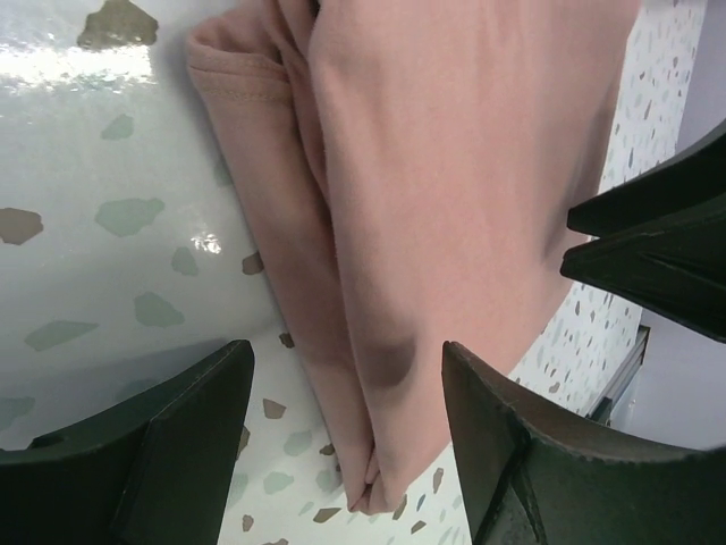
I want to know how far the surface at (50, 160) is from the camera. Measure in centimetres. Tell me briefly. Looking through the camera, the surface at (50, 160) is about 10.1 cm away.
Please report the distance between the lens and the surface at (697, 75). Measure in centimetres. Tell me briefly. The surface at (697, 75) lies at roughly 57.4 cm from the camera.
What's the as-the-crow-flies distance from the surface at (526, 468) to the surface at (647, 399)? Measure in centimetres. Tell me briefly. Measured in 3D, the distance from the surface at (526, 468) to the surface at (647, 399) is 87.4 cm.
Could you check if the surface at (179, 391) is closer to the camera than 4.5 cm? no
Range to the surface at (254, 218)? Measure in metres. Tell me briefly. The surface at (254, 218) is at a depth of 0.137 m.
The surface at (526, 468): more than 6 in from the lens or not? no
